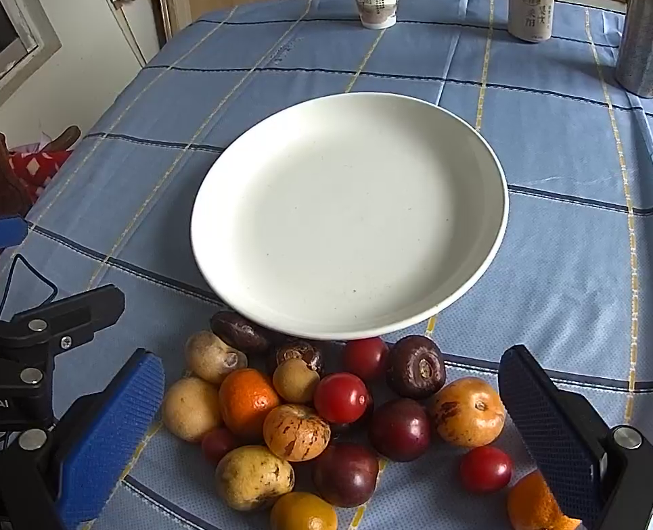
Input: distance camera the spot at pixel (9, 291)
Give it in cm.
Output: Close to 38.6 centimeters.
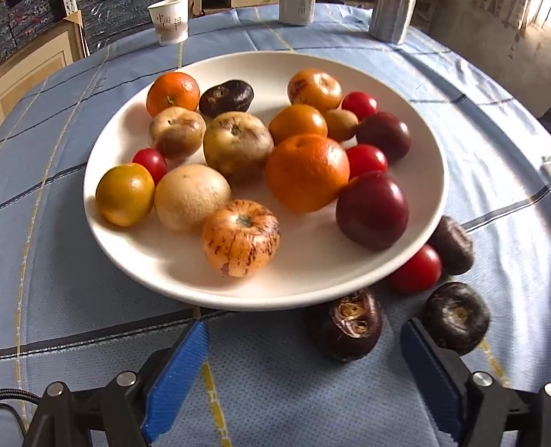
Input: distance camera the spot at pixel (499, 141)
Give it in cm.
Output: Close to 23.9 centimeters.
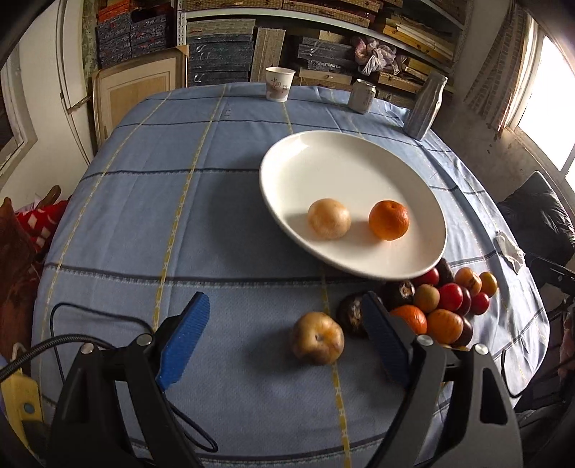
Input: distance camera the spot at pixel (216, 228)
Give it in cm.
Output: Close to 23.5 centimeters.
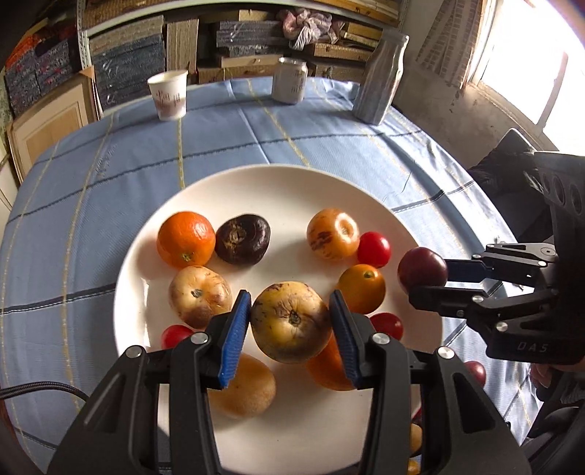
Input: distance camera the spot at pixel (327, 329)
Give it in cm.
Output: Close to 11.0 centimeters.
